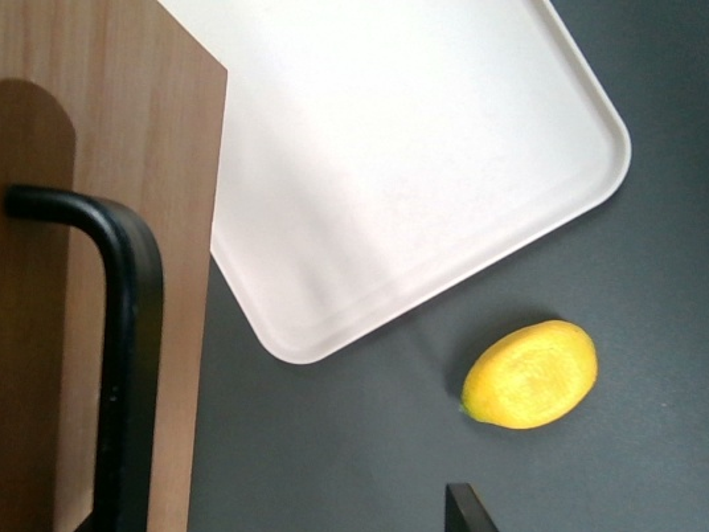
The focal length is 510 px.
the yellow lemon end-to-end length:
3.2 inches
the yellow lemon grip opening:
2.2 inches
depth to the yellow lemon:
11.7 inches
